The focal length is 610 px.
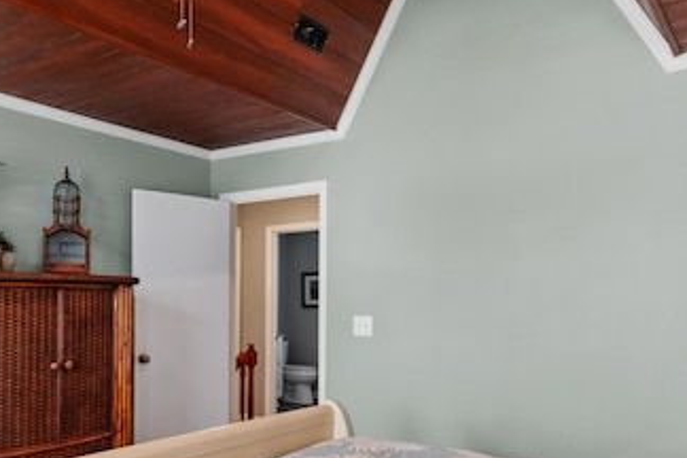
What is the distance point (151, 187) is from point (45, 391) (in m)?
1.69

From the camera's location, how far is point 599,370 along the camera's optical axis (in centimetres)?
286

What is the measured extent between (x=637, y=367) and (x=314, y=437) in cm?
143

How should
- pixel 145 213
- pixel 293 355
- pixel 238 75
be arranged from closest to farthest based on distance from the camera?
pixel 238 75 < pixel 145 213 < pixel 293 355

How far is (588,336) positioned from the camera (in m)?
2.90

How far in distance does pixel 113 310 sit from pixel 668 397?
251 centimetres

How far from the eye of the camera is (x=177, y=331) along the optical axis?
146 inches

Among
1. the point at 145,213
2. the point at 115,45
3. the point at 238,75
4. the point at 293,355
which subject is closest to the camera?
the point at 115,45

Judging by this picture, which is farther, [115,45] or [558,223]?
[558,223]

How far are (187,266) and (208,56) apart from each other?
149 centimetres

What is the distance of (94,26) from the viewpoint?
7.85 feet

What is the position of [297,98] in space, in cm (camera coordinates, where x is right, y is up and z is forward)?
(-27, 69, 338)

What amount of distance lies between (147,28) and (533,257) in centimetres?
203

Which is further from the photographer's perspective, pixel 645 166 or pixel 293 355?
pixel 293 355

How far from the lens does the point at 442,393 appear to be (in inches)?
125

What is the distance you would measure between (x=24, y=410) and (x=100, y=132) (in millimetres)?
1794

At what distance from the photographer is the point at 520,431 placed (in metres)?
2.96

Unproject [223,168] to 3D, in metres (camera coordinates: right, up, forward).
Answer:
(-0.86, 0.42, 4.27)

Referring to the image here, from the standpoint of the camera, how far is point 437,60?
341 cm

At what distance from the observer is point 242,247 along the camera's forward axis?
6.01 meters

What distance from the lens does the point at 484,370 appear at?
309 cm

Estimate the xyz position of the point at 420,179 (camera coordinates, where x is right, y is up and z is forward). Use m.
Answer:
(0.38, 0.25, 3.41)

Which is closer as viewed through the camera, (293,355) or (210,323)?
(210,323)
